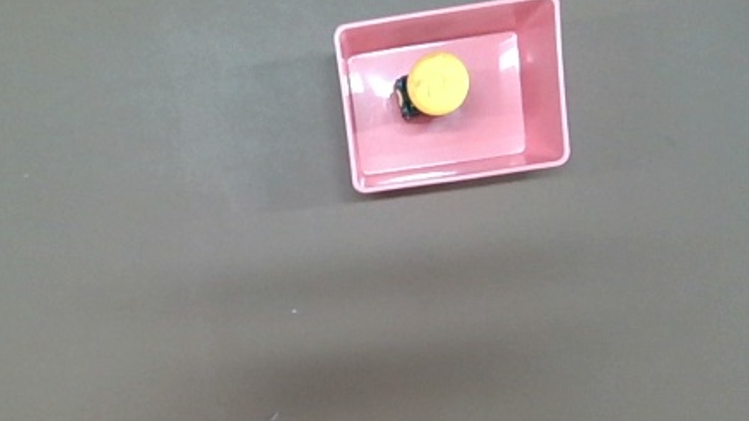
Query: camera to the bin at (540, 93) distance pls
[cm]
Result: 46.5 cm.
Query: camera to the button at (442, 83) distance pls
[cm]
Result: 42.1 cm.
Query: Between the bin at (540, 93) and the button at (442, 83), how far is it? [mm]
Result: 90 mm.
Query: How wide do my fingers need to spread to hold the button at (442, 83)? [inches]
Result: 1.6 in.
